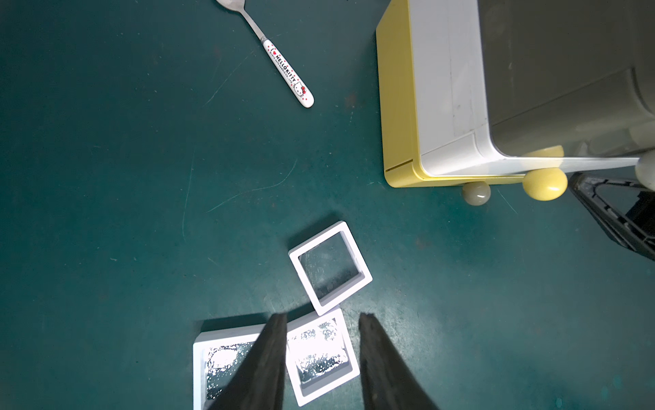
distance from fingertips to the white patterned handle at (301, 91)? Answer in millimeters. 229
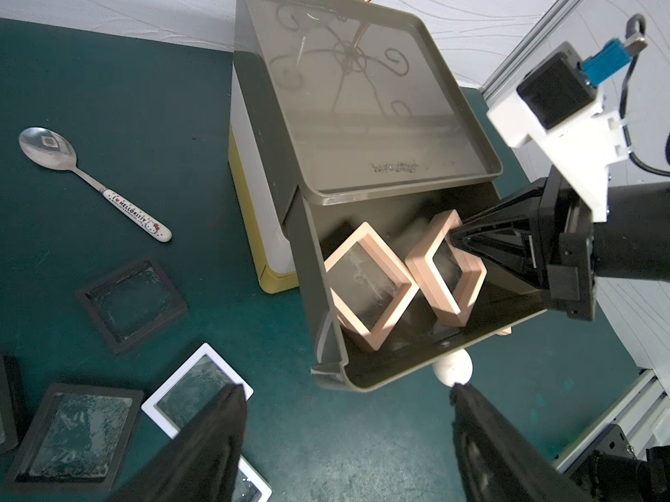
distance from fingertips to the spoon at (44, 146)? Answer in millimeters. 402
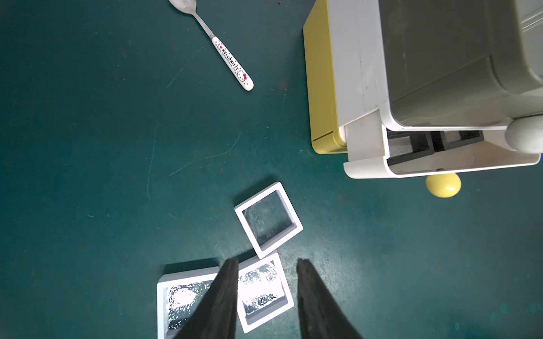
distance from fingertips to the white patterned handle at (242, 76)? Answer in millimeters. 236
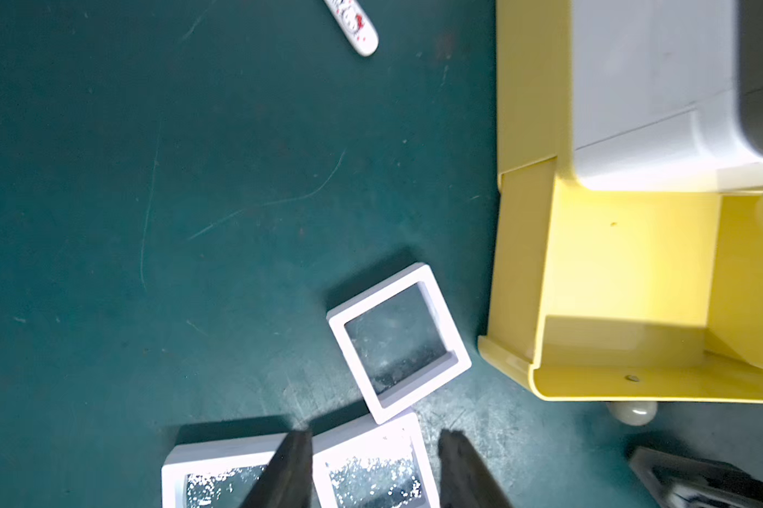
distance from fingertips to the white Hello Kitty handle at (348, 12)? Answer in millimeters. 223
